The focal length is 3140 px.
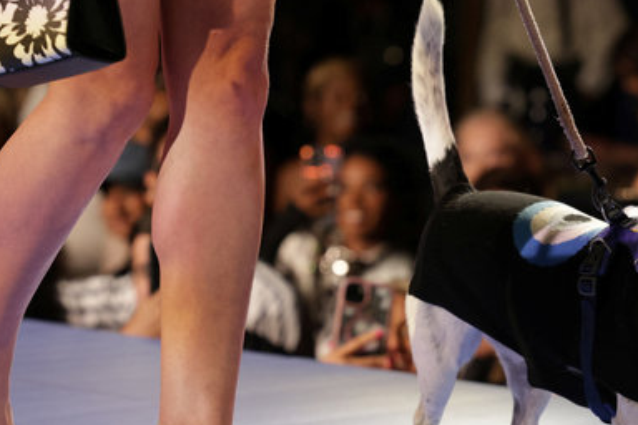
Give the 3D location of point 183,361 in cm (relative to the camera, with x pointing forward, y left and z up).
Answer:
(408, 18, -19)

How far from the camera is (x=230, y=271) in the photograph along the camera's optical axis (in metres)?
4.15

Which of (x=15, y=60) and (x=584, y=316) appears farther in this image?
(x=584, y=316)

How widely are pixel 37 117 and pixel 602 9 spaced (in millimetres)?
4052

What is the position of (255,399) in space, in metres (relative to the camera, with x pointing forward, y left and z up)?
(7.46, 0.15, -0.44)

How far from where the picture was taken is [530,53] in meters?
8.62

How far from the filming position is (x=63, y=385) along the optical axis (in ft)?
25.4

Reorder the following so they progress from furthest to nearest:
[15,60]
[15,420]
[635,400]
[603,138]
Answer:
[603,138], [15,420], [635,400], [15,60]

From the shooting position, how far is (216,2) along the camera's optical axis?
4.10 metres

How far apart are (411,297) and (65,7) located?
184 centimetres

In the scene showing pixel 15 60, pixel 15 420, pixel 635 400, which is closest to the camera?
pixel 15 60

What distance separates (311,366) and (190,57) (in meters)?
4.40

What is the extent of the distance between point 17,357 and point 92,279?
1.74m

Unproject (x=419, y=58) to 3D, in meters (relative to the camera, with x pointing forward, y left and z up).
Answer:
(5.58, -0.18, 0.27)

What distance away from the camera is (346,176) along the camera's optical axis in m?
9.12

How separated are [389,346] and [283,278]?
59 cm

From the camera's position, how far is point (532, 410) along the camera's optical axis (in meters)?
5.45

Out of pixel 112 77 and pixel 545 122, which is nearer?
pixel 112 77

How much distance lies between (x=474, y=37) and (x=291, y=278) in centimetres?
98

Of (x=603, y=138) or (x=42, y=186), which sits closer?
(x=42, y=186)

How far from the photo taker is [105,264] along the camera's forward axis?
33.9 ft

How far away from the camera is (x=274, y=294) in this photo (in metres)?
9.28

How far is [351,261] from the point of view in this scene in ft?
29.6
